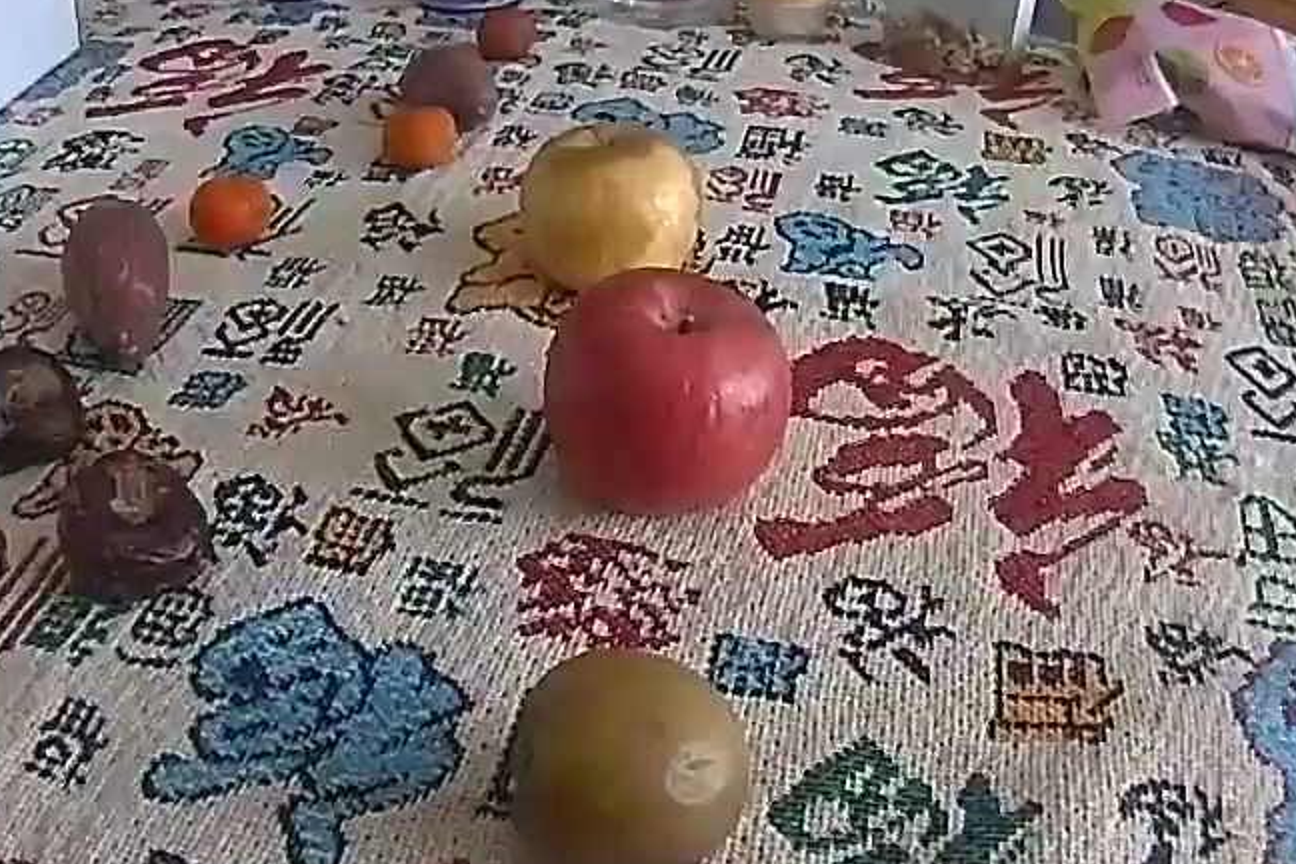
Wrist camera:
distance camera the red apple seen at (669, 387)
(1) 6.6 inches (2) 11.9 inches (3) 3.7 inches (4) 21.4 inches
(2)
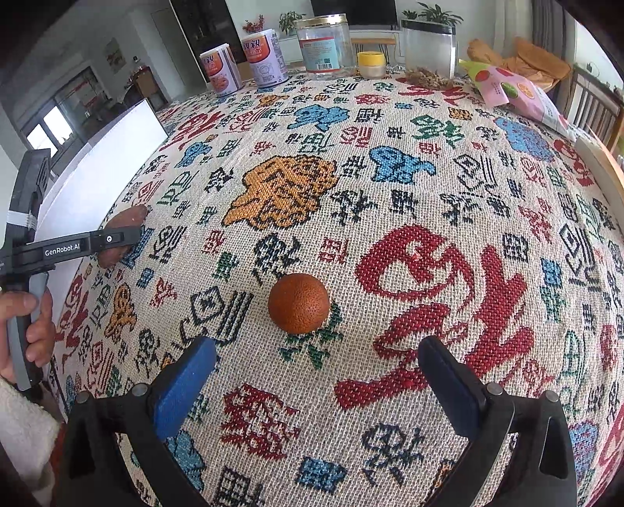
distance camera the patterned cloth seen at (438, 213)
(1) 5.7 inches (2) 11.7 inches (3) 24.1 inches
(1)
